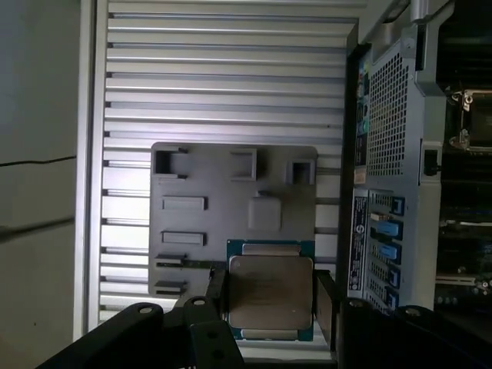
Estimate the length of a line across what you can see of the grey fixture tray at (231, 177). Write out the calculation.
True size ≈ 21.7 cm
Edges: (149, 219), (314, 224)
Apparent size = √((314 − 149)² + (224 − 219)²) = 165 px
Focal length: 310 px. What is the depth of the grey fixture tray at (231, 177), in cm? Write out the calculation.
Distance from the camera = focal length × true size ÷ apparent size = 310 × 21.7 ÷ 165 = 40.8 cm
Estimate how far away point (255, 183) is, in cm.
39.8
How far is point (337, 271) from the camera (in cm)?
39.7
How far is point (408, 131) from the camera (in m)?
0.247
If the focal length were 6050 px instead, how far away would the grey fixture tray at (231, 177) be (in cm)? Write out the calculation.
Distance from the camera = focal length × true size ÷ apparent size = 6050 × 21.7 ÷ 165 = 795.7 cm
